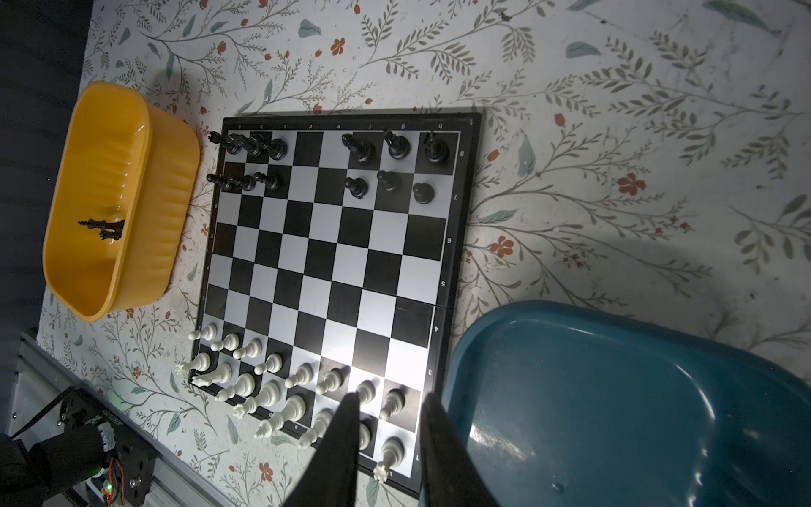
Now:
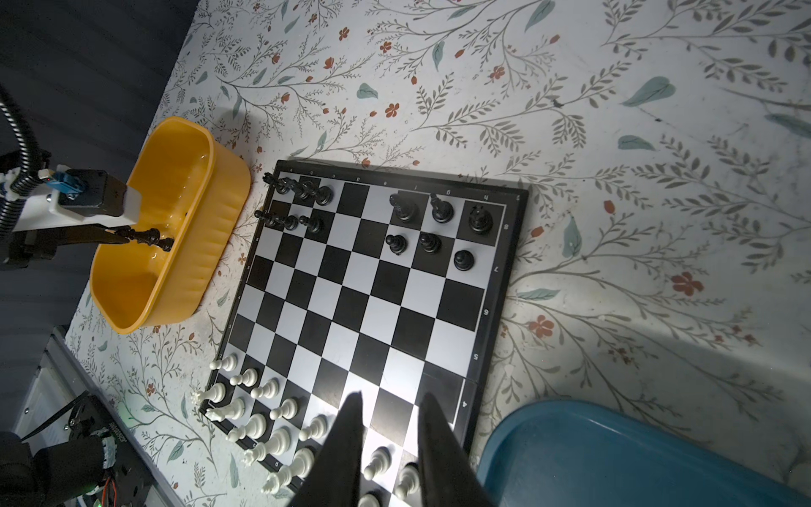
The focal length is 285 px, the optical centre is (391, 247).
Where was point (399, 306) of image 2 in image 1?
[367, 248]
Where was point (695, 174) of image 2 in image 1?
[638, 74]
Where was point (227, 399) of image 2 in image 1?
[213, 366]
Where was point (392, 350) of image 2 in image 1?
[364, 292]
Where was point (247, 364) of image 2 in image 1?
[227, 330]
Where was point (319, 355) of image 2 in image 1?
[296, 309]
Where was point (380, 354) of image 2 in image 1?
[354, 298]
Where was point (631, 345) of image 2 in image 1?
[583, 250]
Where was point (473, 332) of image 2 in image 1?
[438, 262]
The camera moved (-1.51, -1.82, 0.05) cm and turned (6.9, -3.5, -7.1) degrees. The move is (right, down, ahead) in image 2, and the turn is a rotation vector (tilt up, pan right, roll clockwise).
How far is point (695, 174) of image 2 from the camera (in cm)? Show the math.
In image 1: (638, 74)
Lens distortion: small, but non-square pixels can throw off triangulation
Depth by eye ~ 19.2 cm
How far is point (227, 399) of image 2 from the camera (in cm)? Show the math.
In image 1: (213, 366)
Lens distortion: small, but non-square pixels can throw off triangulation
Depth by eye ~ 30.2 cm
